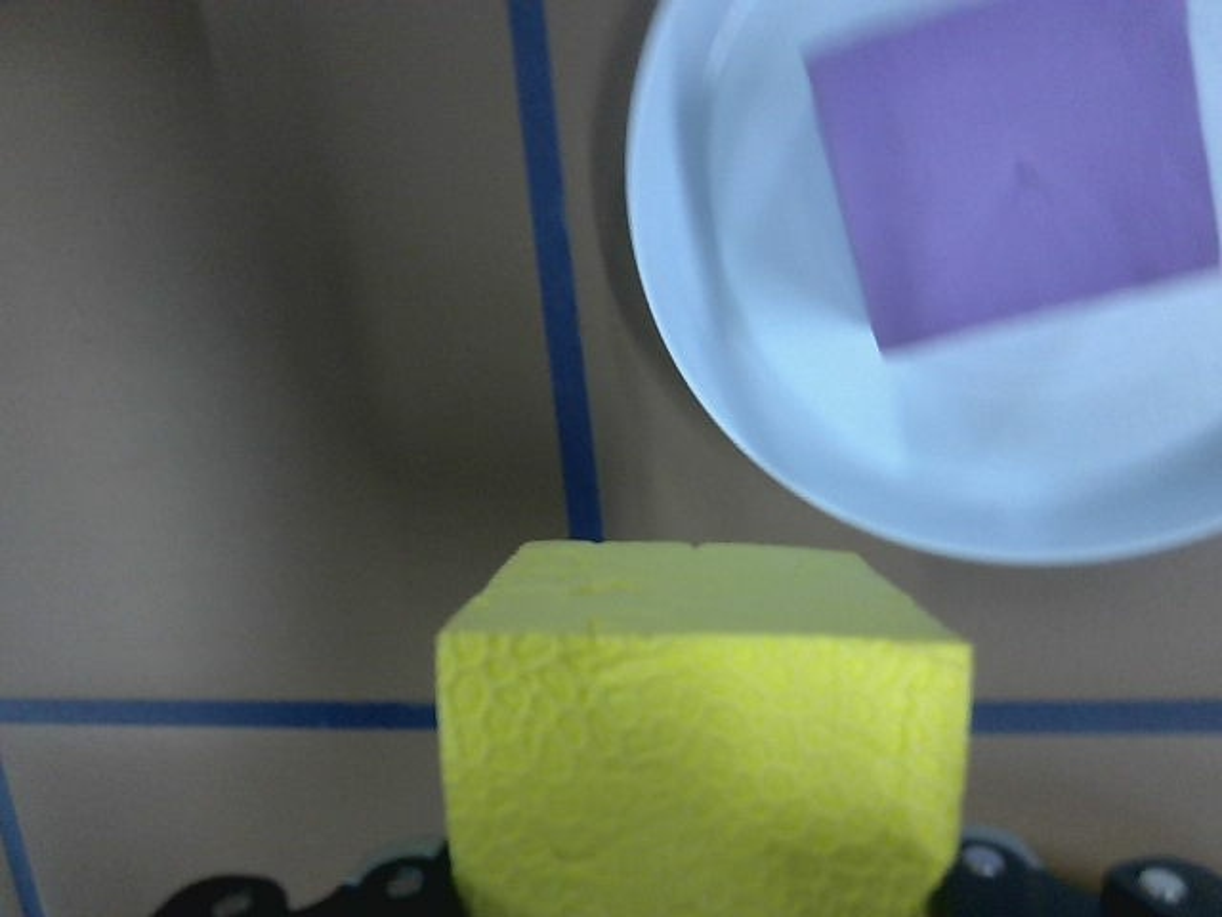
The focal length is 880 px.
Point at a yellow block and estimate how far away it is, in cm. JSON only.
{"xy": [703, 736], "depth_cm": 10.4}
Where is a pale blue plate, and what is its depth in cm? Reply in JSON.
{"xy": [764, 459], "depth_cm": 22.4}
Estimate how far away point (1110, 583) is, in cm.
22.5
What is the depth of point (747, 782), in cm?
10.5
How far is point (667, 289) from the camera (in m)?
0.225
